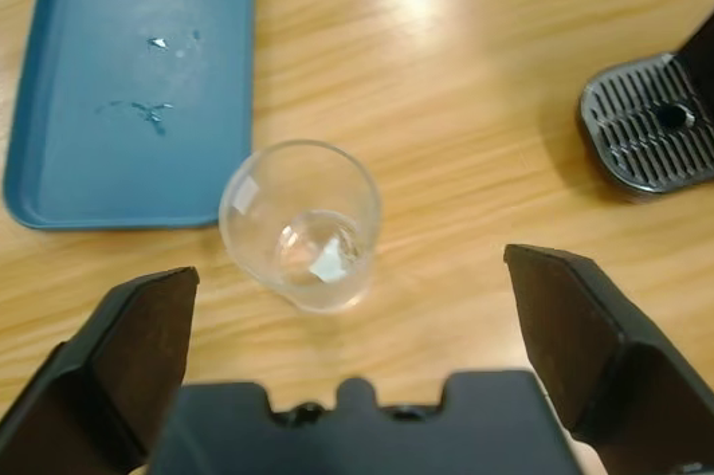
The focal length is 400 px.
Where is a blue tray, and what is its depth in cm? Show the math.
Location: (132, 126)
Endpoints: (19, 87), (251, 90)
Size in pixels = sqrt((251 - 19)^2 + (90 - 87)^2) = 232 px
True size ≈ 16.9 cm
Depth = focal length * true size / size in pixels = 400 * 16.9 / 232 = 29.1 cm
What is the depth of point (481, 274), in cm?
25.0
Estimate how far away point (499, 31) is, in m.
0.28
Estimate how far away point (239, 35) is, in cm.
28.6
